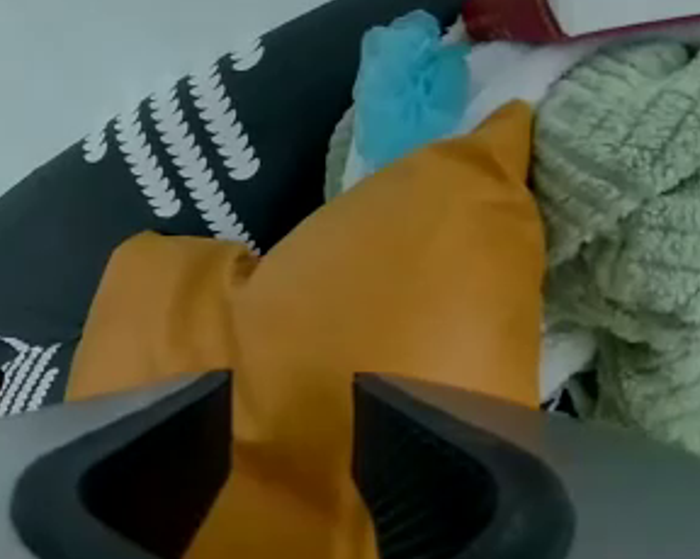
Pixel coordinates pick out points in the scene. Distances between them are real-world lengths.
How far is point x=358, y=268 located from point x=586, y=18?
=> 7 inches
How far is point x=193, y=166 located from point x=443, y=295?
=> 16 inches
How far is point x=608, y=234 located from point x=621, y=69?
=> 4 inches
